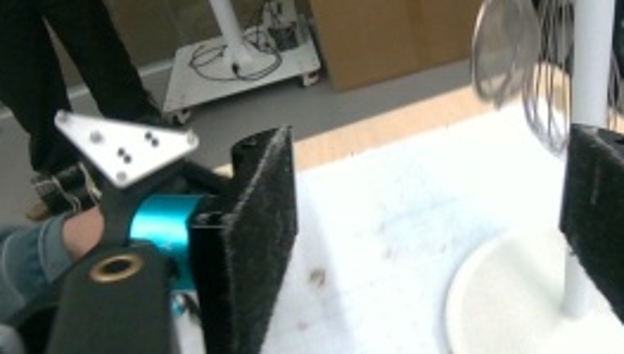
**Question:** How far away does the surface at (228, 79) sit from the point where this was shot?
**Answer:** approx. 2224 mm

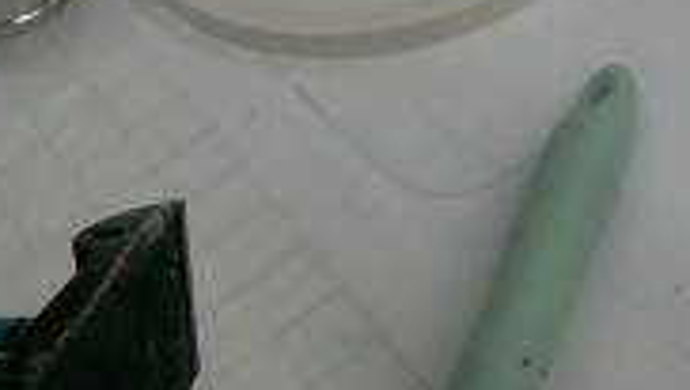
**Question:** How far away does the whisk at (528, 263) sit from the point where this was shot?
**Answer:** approx. 208 mm

